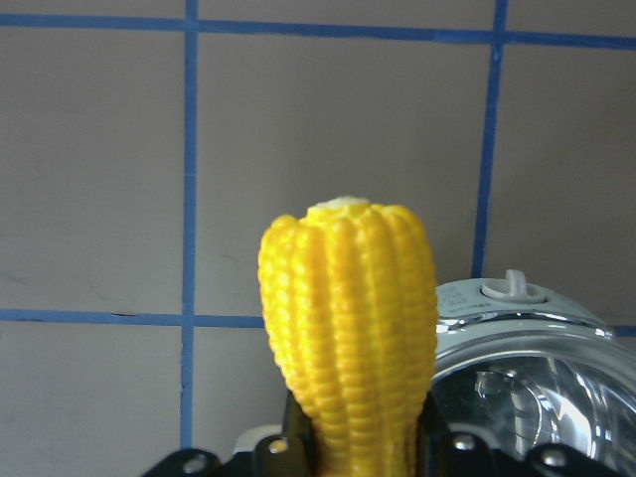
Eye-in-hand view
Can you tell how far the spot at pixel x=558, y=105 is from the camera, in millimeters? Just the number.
369
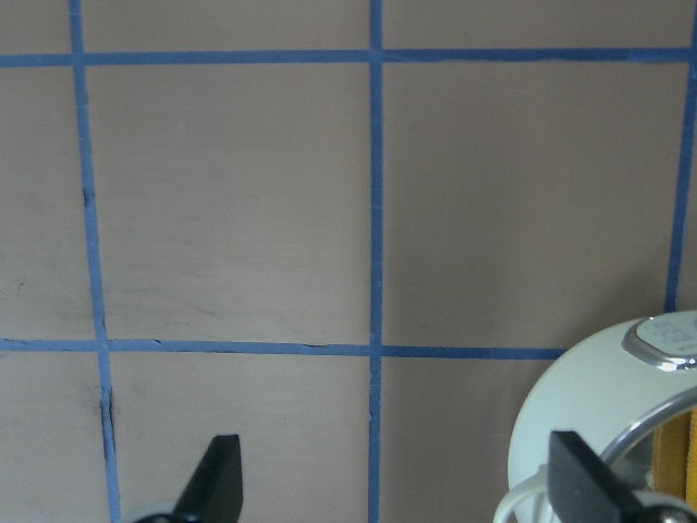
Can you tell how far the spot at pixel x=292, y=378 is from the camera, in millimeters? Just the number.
436
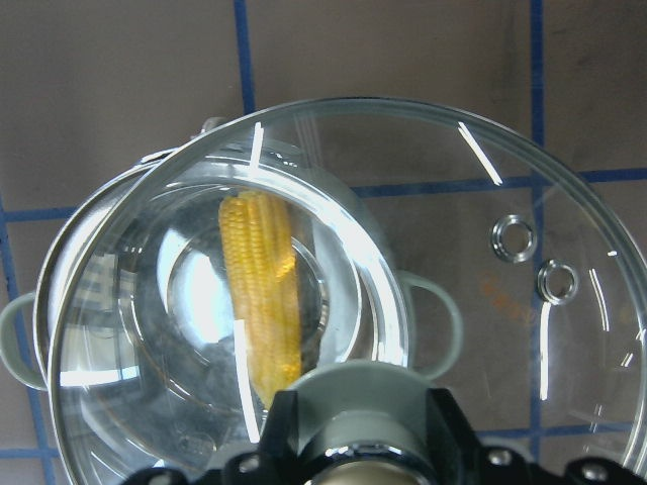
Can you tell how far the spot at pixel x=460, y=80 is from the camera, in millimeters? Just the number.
390
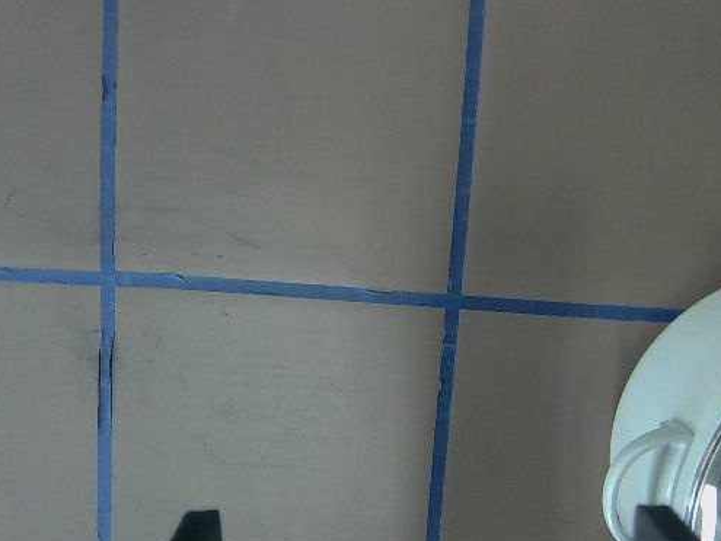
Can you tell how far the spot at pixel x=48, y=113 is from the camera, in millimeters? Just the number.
458
